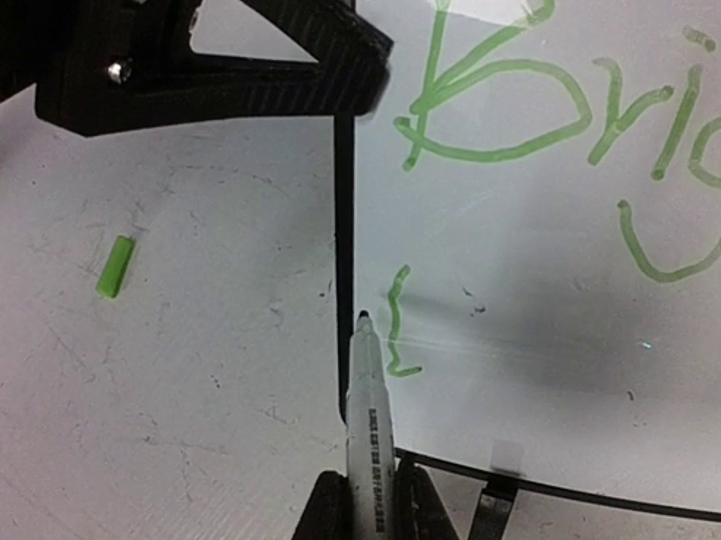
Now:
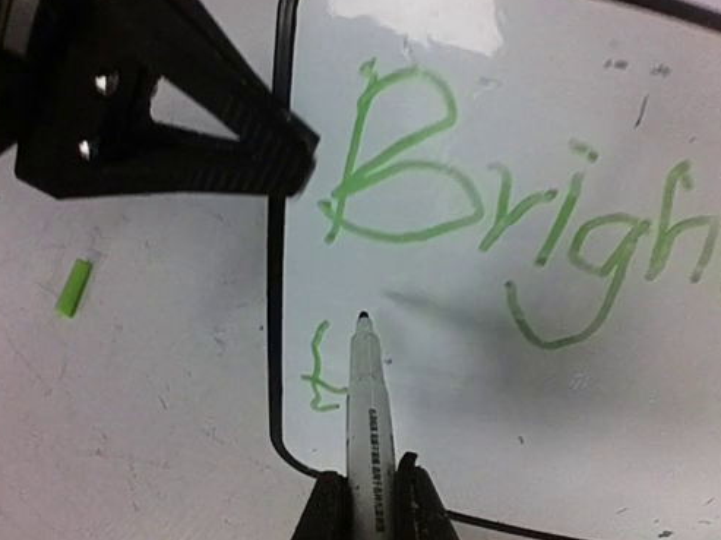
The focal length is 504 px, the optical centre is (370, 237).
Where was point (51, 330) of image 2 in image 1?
[93, 312]
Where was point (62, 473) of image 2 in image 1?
[108, 464]
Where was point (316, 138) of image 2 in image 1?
[389, 43]
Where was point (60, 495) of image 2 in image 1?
[107, 488]
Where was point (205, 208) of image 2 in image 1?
[253, 173]
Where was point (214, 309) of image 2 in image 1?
[268, 277]
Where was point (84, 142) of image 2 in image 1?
[114, 64]
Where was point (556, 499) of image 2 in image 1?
[662, 464]
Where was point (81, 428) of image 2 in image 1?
[127, 414]
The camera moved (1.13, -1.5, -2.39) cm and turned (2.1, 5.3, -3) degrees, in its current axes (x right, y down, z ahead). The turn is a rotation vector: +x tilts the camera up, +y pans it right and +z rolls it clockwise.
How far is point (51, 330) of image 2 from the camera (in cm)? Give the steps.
Same point in image 1: (93, 312)
Lens distortion: too large to triangulate
Estimated depth ≈ 28.8 cm
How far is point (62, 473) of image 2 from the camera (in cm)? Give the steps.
Same point in image 1: (108, 464)
Lens distortion: too large to triangulate
Estimated depth ≈ 23.1 cm
